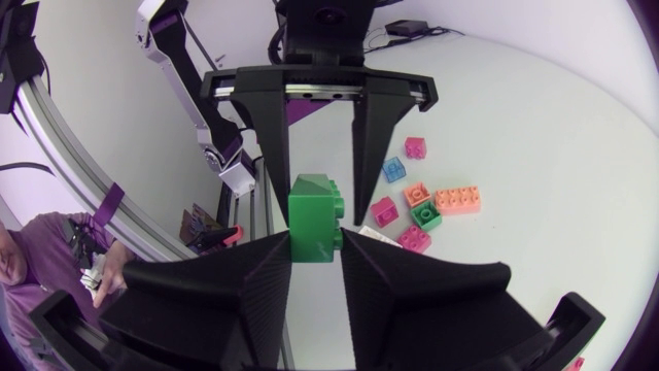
The spot at (427, 200) has a depth from the camera of 11.2 inches.
Of the pair the spot at (129, 98) and the spot at (242, 37), the one farther out is the spot at (242, 37).
The spot at (237, 237) appears at a camera distance of 14.4 inches.
